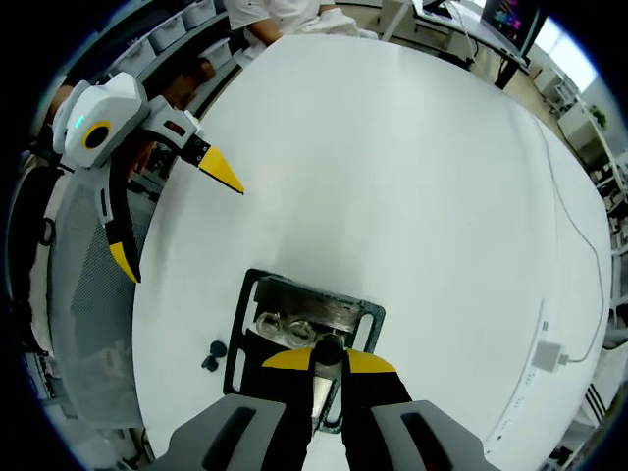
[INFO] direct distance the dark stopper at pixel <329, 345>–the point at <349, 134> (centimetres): 21.9
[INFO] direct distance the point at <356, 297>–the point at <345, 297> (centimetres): 1.6
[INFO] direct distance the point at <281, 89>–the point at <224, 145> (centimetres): 12.4
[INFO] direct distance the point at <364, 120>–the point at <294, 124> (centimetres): 8.7
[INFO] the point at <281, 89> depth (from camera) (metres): 0.240
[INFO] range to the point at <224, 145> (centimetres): 22.7
